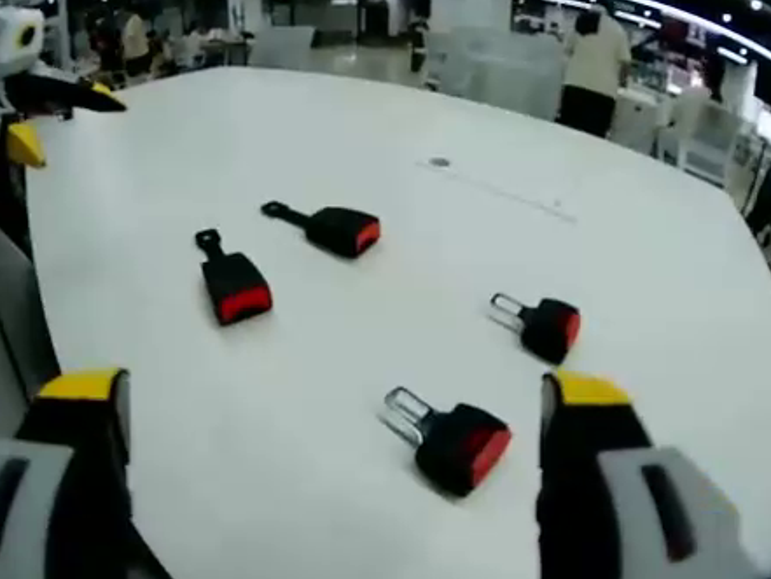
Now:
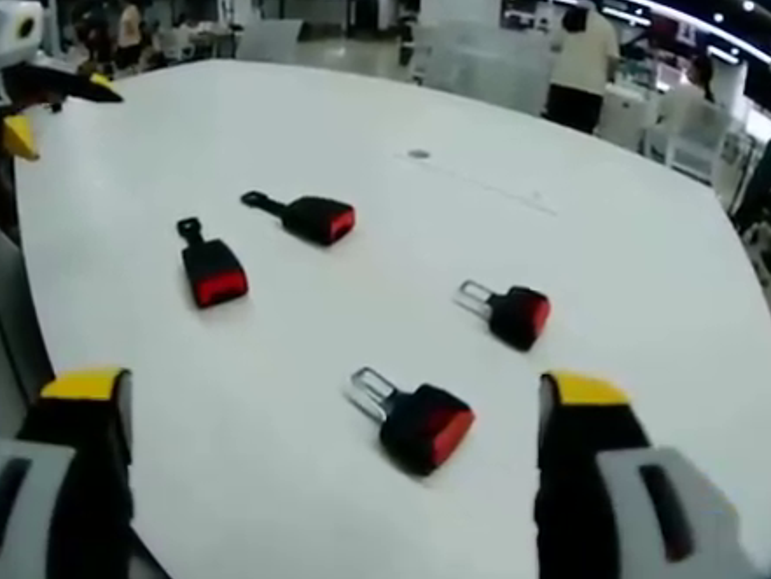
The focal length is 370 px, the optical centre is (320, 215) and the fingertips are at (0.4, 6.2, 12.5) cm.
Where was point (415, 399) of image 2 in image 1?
[452, 419]
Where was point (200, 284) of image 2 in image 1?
[221, 300]
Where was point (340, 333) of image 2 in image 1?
[369, 350]
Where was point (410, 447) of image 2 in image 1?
[448, 469]
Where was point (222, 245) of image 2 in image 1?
[244, 259]
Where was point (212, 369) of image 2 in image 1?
[236, 389]
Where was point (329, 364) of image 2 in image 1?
[359, 382]
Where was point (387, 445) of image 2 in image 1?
[422, 467]
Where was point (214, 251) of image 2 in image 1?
[235, 264]
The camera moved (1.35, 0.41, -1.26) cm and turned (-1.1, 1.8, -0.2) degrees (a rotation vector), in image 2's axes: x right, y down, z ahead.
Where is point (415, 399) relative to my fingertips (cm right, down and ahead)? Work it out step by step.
Same point in image 1: (452, 419)
Lens distortion: too large to triangulate
Depth ≈ 20.7 cm
Right of the camera ≈ 5.9 cm
Down from the camera ≈ 11.6 cm
From the fingertips = (right, down, depth) - fingertips = (5.9, 11.6, 20.7) - (0.4, 6.2, 12.5) = (5.5, 5.4, 8.2) cm
Would closing now pinch that exact spot? no
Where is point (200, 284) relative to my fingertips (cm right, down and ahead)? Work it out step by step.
Same point in image 1: (221, 300)
Lens distortion: too large to triangulate
Depth ≈ 30.1 cm
Right of the camera ≈ -10.3 cm
Down from the camera ≈ 5.9 cm
From the fingertips = (right, down, depth) - fingertips = (-10.3, 5.9, 30.1) - (0.4, 6.2, 12.5) = (-10.7, -0.3, 17.6) cm
Would closing now pinch that exact spot? no
